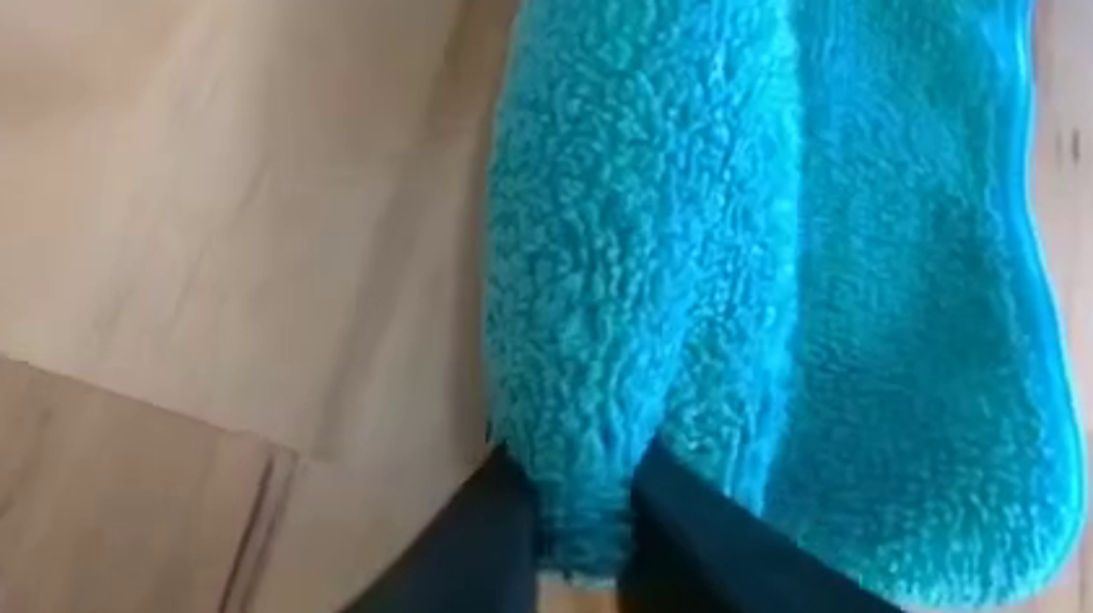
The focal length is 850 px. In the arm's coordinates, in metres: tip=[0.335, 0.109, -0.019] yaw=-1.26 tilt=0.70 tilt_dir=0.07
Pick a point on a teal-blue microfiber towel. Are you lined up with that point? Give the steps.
Teal-blue microfiber towel: at (650, 107)
Spot straight below the gripper: (580, 477)
Gap right in the image ≈ 0.004 m
Gap up in the image ≈ 0.043 m
Image right, in the arm's axes = (cos(yaw), sin(yaw)) = (cos(-1.26), sin(-1.26)) = (0.306, -0.952)
Image up, in the arm's axes = (-sin(yaw), cos(yaw)) = (0.952, 0.306)
Move = gap right · image right + gap up · image up = 0.004 · (0.306, -0.952) + 0.043 · (0.952, 0.306) = (0.042, 0.009) m
Target = tip + move = (0.335, 0.109) + (0.042, 0.009) = (0.377, 0.118) m
Length of the move = √(0.042² + 0.009²) = 0.043 m
Lined up (within 0.02 m)? 0.043 ≥ 0.02, so no
